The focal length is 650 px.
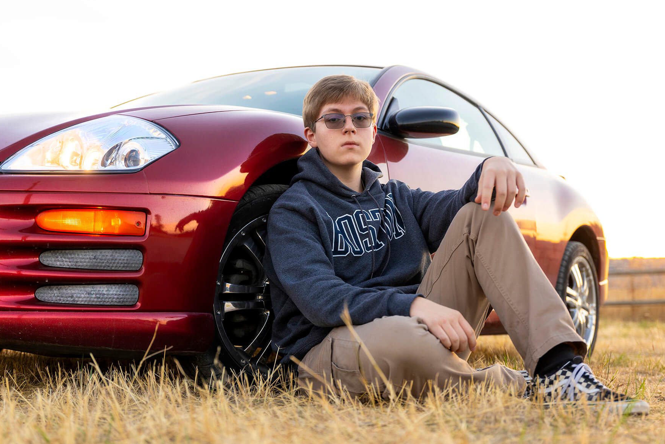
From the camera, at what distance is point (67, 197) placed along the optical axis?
6.17ft

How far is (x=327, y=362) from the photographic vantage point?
1.97 m

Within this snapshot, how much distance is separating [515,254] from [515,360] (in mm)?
1147

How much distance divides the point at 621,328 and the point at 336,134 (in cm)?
625

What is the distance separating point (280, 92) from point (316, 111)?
0.65 m

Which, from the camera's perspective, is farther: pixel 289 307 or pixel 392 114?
pixel 392 114

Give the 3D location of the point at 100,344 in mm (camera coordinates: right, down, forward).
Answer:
(-688, 361, 1918)

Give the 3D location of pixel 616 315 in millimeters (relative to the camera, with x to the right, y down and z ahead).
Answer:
(4428, 1451, 10118)

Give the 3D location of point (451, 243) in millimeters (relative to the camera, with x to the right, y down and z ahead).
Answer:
(392, 69, 2127)

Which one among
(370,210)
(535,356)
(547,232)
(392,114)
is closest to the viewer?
(535,356)

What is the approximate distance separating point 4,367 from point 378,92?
1.96 m

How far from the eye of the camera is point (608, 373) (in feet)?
9.16

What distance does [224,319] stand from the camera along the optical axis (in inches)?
85.5

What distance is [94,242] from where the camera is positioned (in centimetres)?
189

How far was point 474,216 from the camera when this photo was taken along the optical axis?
2.12m

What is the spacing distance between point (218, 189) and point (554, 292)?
1087 millimetres

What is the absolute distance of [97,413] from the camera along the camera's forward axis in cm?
154

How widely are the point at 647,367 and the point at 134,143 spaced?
2.65m

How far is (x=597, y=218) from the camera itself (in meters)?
4.31

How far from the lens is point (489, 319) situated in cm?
308

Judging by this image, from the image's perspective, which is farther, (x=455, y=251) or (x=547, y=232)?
(x=547, y=232)

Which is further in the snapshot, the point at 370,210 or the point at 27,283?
the point at 370,210

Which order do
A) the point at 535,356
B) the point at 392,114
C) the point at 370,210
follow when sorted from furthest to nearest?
the point at 392,114
the point at 370,210
the point at 535,356
